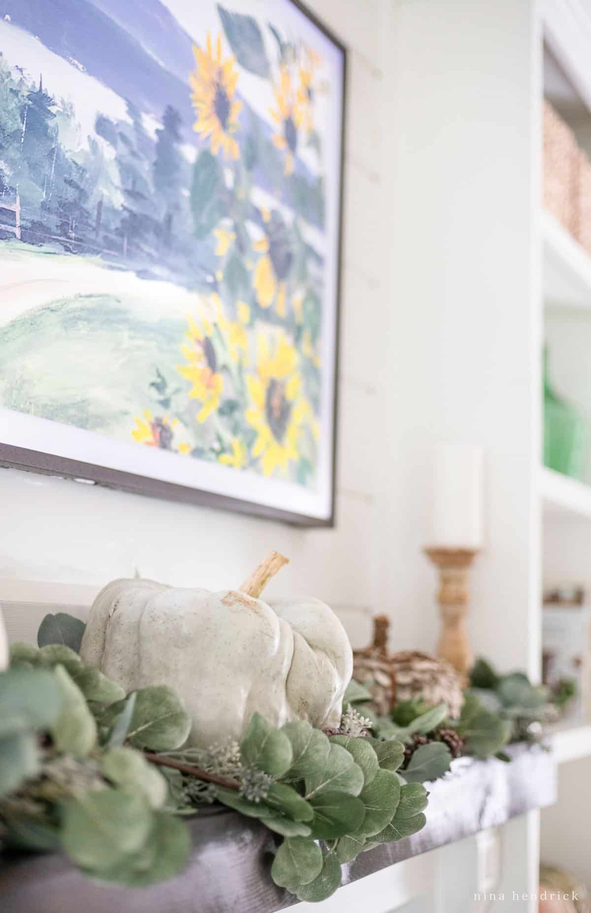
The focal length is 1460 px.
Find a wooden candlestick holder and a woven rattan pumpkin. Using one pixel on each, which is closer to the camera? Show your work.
Wooden candlestick holder: pixel (454, 604), depth ≈ 202.3 cm
Woven rattan pumpkin: pixel (406, 675), depth ≈ 168.8 cm
Depths: 168.8 < 202.3
Answer: woven rattan pumpkin
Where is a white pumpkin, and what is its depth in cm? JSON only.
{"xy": [223, 651], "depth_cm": 131.5}
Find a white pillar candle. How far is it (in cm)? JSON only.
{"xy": [458, 497], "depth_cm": 201.7}
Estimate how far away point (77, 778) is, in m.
1.086
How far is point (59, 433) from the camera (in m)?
1.488
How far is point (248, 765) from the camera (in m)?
1.260
